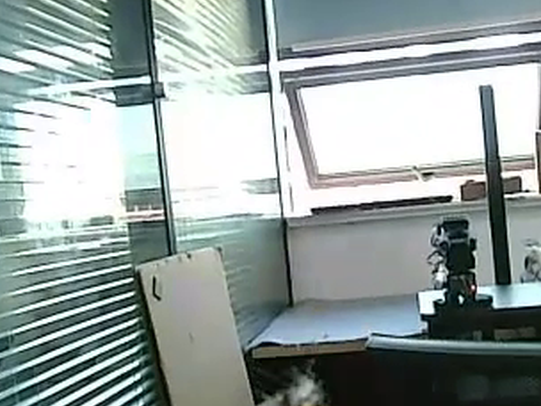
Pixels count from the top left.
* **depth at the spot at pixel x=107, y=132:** 3.7 feet.
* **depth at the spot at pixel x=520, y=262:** 6.0 feet.
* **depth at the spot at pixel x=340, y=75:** 6.9 feet.
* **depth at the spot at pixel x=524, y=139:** 6.9 feet.
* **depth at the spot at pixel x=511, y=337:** 4.0 feet.
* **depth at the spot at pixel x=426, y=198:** 6.7 feet.
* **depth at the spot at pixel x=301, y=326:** 5.5 feet.
